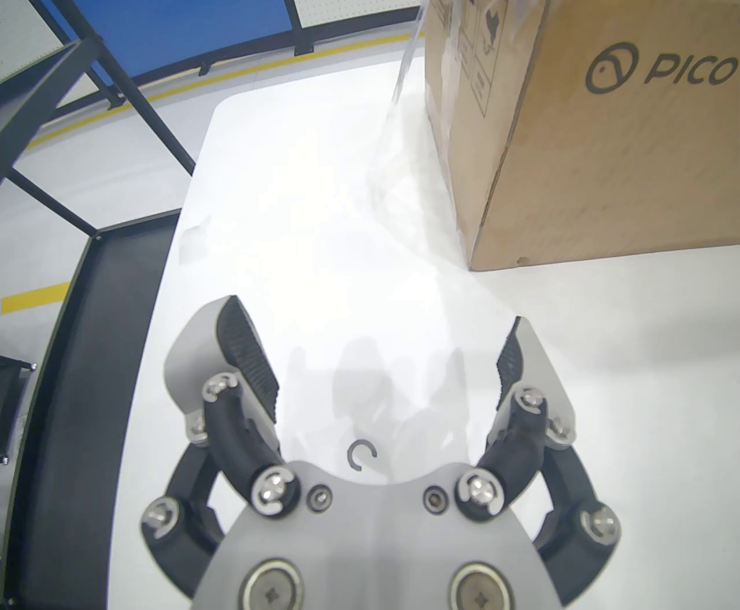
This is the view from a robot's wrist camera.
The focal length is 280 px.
Give a pixel on the box, and its distance along the optical axis in meters.
<589, 133>, 0.114 metres
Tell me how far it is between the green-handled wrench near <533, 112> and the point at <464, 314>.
This image doesn't seem to have a green-handled wrench in it.
